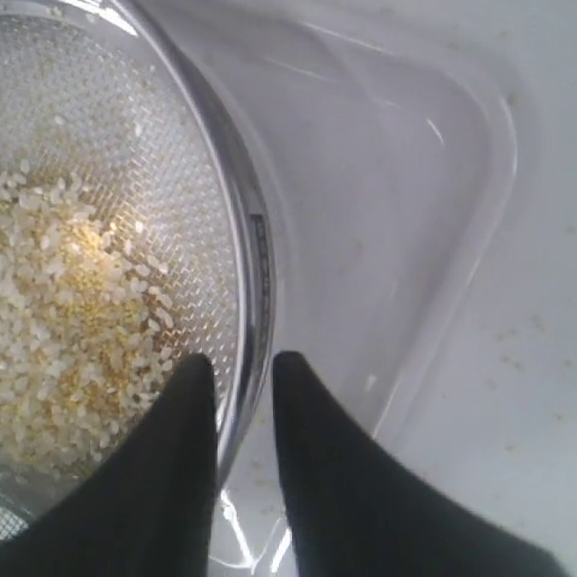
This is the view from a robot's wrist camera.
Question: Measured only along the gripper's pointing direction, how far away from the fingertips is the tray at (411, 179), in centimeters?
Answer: Roughly 5.7 centimeters.

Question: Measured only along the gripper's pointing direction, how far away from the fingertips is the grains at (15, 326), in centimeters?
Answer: Roughly 7.1 centimeters.

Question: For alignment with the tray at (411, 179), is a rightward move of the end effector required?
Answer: Yes.

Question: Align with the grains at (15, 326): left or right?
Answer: Left.

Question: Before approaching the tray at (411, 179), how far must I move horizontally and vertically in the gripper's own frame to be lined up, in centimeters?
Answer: Right 5.1 centimeters and up 3.6 centimeters.

